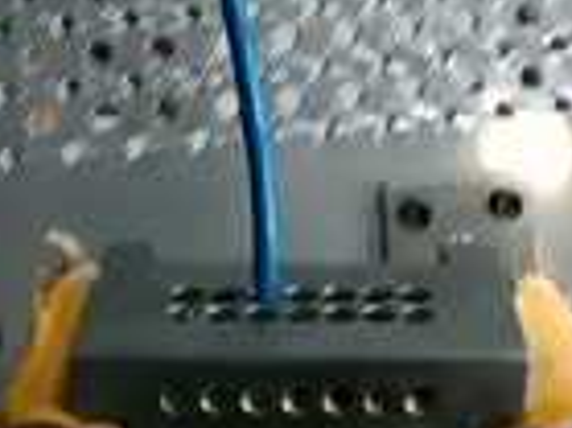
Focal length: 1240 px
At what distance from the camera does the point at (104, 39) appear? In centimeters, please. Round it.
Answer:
39 cm.
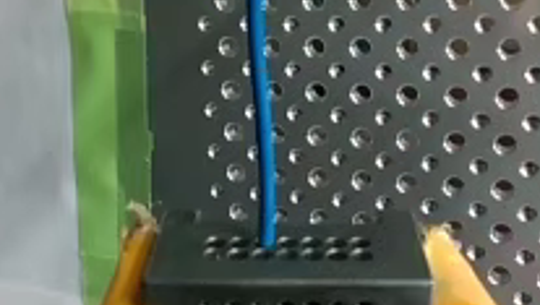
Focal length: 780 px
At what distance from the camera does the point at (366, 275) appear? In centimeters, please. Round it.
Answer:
11 cm.
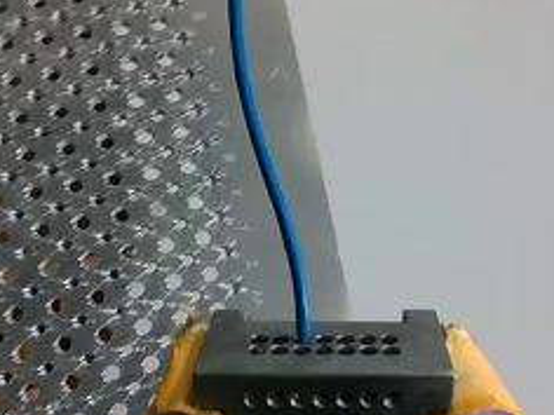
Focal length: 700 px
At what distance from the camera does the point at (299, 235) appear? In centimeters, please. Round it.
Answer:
39 cm.
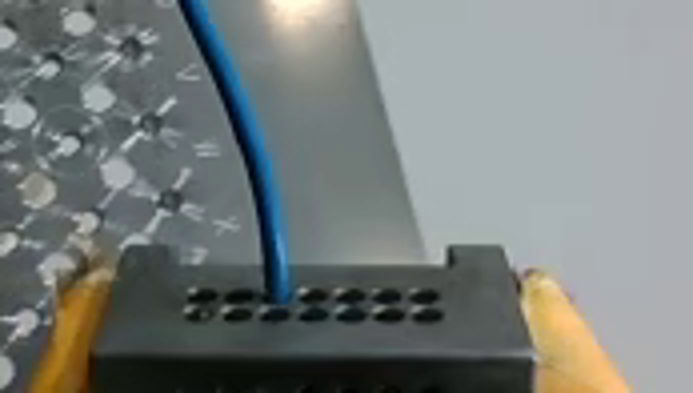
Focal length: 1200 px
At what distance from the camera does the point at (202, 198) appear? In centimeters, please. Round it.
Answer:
30 cm.
